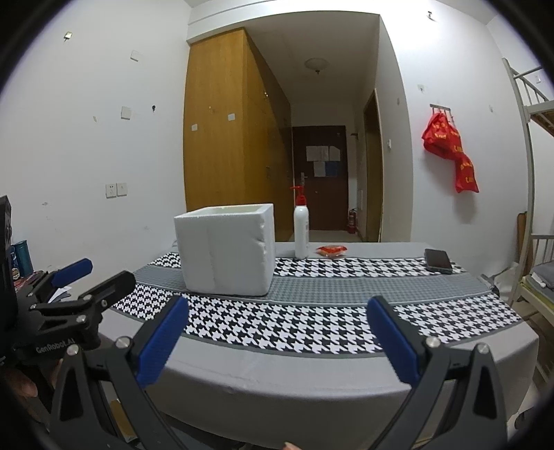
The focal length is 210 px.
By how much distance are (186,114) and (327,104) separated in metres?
3.00

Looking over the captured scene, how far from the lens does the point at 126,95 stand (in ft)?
2.99

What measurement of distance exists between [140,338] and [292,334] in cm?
25.3

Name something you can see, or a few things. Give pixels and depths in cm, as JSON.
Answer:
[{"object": "dark phone", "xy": [438, 260], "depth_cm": 45.7}, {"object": "red pump", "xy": [301, 228], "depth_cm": 56.6}]

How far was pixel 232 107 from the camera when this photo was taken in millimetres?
1476

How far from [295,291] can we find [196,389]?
0.868 ft

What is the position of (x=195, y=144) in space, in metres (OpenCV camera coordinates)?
(-0.717, -0.791, 1.622)

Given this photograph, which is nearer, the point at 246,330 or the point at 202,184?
the point at 246,330

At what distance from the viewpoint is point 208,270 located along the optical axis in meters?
0.39

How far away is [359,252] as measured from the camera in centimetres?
60.1

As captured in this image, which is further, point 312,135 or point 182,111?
point 312,135

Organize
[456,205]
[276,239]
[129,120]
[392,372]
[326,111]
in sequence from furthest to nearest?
[326,111] > [276,239] > [456,205] > [129,120] > [392,372]

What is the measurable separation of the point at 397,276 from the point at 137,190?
1.51m

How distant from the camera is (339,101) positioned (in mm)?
3389

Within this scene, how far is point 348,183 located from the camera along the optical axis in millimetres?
3794

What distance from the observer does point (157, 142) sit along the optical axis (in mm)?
1326

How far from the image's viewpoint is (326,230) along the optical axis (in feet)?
13.31

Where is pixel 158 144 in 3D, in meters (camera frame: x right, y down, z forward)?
(-0.922, -0.700, 1.338)
